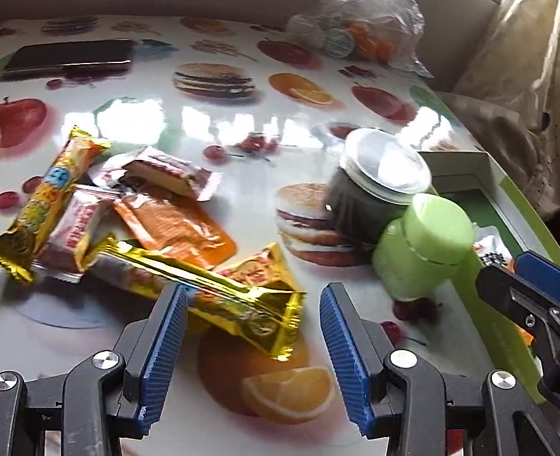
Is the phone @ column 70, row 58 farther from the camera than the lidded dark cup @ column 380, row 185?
Yes.
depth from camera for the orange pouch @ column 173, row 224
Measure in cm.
It's 22 centimeters away.
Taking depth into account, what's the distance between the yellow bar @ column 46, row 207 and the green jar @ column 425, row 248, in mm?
roughly 238 millimeters
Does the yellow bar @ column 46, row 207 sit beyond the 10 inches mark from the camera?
No.
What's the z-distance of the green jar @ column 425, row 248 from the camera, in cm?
Roughly 20 centimeters from the viewpoint.
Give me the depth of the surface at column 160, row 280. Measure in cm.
About 17 centimeters.
